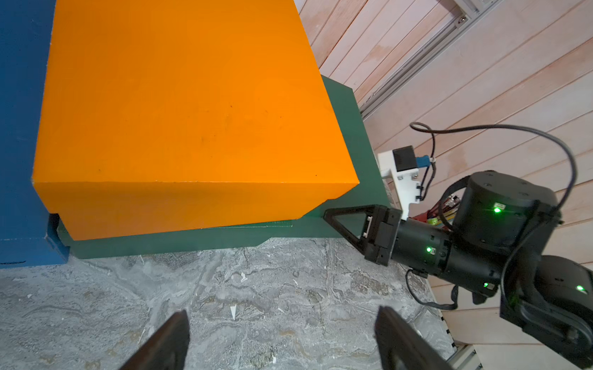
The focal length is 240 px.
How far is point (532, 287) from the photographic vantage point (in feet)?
0.763

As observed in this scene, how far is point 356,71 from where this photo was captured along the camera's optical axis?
0.730 metres

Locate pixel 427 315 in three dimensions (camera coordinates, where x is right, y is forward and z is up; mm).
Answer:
(313, 595, -294)

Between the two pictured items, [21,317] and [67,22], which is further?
[21,317]

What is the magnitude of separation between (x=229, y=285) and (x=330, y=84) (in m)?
0.445

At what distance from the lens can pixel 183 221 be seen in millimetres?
220

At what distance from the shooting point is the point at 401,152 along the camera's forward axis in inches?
12.27

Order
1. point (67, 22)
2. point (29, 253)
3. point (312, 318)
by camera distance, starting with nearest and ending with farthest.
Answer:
point (67, 22) → point (29, 253) → point (312, 318)

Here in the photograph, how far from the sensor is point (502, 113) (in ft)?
2.001

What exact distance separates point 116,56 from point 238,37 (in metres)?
0.122

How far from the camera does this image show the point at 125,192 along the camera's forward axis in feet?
0.476

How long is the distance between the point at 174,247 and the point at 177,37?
242mm

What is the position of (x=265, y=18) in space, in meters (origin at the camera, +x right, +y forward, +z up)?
(-0.039, 0.288, 0.190)

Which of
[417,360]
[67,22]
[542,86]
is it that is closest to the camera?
[417,360]

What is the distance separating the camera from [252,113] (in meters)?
0.213

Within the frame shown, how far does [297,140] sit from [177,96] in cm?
10.9

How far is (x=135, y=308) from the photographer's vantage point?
0.961ft

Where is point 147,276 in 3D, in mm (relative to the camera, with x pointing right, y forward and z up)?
(-202, 313, -116)

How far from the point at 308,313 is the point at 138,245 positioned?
29.2cm

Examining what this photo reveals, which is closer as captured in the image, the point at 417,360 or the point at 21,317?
the point at 417,360

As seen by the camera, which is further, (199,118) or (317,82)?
(317,82)

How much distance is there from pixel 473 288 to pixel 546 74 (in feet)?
1.859

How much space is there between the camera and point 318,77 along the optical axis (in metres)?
0.300
